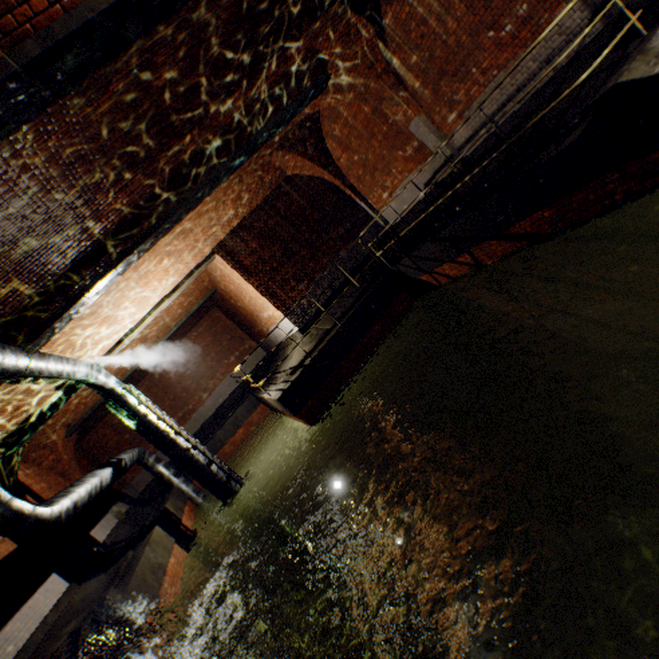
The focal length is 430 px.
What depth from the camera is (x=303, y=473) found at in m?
20.8

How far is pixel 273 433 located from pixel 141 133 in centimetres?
1649

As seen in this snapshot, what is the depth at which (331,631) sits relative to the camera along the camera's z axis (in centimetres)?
1067

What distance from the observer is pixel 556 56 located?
24.9ft

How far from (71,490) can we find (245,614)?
5.69m

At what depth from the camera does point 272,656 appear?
33.9 ft

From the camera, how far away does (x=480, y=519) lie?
9.78 meters

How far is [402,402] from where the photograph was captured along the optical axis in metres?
12.2

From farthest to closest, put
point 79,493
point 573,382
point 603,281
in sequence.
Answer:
point 573,382 > point 79,493 > point 603,281

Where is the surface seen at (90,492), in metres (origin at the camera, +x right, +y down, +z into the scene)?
(-5.49, 3.75, 9.89)

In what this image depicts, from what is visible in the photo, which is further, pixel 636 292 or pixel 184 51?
pixel 636 292

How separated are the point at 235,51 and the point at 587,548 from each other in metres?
10.4

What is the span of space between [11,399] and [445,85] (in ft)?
40.9

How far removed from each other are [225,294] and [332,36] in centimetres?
1121

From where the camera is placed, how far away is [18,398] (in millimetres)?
10670

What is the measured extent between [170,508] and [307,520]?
604 centimetres

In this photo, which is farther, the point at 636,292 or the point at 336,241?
the point at 336,241

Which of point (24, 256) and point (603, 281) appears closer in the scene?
point (24, 256)

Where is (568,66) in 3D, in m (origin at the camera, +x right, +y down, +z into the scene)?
(4.17, -4.58, 7.48)

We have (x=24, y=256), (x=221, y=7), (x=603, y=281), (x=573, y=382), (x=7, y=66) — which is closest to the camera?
(x=7, y=66)

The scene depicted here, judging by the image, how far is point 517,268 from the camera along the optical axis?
8.95 m

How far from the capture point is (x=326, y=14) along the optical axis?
8.45m

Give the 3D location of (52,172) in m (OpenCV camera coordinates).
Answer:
(-3.59, -2.04, 5.68)
